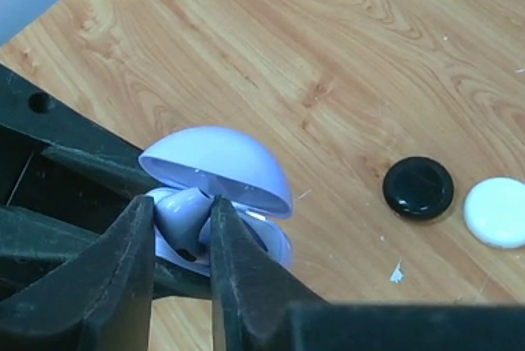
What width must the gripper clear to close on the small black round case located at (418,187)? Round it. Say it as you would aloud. Five centimetres.
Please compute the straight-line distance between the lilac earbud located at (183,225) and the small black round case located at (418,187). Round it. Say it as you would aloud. Twenty-nine centimetres.
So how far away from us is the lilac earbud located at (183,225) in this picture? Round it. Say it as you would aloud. Fifteen centimetres.
